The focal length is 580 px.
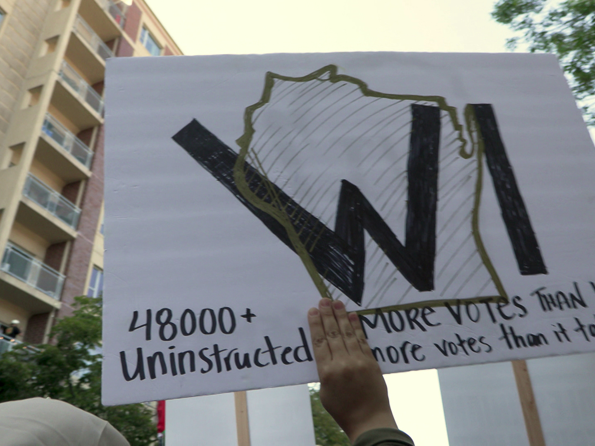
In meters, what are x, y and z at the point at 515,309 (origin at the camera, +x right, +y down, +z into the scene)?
(0.77, 0.31, 2.06)

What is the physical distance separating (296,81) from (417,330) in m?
1.14

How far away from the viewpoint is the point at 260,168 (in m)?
2.19

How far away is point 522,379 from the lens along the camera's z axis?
4794 millimetres

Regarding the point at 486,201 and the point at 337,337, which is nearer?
the point at 337,337

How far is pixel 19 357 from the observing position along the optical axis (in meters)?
13.2

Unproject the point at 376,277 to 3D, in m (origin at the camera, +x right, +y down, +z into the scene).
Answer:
(0.28, 0.19, 2.05)

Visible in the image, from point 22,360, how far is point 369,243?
13.2 metres

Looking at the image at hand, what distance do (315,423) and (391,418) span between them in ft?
22.7

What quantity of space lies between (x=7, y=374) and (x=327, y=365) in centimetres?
1238

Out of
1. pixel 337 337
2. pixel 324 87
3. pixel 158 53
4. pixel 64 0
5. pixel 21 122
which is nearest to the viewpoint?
pixel 337 337

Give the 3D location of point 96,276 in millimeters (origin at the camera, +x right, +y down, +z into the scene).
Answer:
(-7273, 1935, 21060)

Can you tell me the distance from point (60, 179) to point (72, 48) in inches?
213

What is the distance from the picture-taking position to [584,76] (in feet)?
27.8

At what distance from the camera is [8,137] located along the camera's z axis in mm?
18806

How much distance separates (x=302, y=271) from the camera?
2004 mm

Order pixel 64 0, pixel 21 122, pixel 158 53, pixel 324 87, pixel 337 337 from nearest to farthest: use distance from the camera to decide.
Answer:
pixel 337 337, pixel 324 87, pixel 21 122, pixel 64 0, pixel 158 53

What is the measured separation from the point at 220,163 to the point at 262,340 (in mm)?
682

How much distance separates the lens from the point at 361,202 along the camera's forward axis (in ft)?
7.20

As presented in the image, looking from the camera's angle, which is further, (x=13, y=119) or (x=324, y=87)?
(x=13, y=119)

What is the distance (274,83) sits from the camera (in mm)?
2402

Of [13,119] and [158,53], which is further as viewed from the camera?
[158,53]

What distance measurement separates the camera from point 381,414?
1.28 metres
